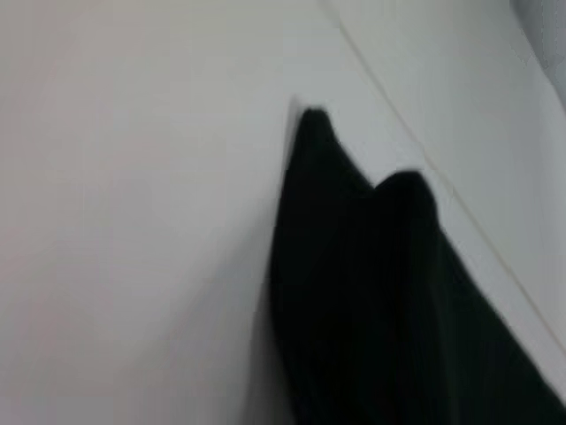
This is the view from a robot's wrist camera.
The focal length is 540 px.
nearer of the spot at pixel (193, 335) and the spot at pixel (203, 98) - The spot at pixel (193, 335)
depth to the spot at pixel (177, 262) - 19.0 centimetres
estimated 3D distance, the spot at pixel (321, 147) to the spot at pixel (193, 335) - 13.2 centimetres
